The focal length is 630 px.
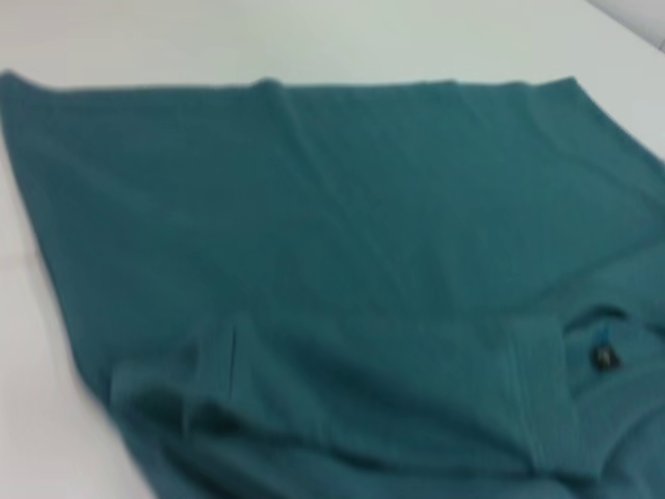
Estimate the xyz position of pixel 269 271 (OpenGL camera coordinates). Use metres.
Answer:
(-0.030, -0.010, -0.343)

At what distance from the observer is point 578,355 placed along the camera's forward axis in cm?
36.1

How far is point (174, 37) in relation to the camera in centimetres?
50.4

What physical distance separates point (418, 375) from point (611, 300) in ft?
0.55

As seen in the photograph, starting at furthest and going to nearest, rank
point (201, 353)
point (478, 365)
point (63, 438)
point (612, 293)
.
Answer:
point (612, 293), point (478, 365), point (201, 353), point (63, 438)

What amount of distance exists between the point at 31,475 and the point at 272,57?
38.4cm

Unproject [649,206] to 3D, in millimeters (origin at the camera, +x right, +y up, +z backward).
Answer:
(258, 37, -509)

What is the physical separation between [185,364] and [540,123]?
0.42m

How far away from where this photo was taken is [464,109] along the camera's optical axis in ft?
1.81

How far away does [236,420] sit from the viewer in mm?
269

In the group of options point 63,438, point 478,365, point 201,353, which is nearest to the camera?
point 63,438

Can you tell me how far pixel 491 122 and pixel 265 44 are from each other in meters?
0.20

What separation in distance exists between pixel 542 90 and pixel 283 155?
0.33 meters

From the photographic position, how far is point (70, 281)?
0.990 ft

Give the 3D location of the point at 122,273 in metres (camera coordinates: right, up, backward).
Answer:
(-0.100, -0.010, -0.313)

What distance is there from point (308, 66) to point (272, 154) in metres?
0.14

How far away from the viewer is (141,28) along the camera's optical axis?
0.50 m

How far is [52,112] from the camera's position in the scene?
38.9 centimetres

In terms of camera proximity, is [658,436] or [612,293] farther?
[612,293]

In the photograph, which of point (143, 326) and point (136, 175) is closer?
point (143, 326)

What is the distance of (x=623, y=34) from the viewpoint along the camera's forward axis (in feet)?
2.76

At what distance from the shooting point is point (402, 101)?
0.53 m

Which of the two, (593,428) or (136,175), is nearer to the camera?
(593,428)
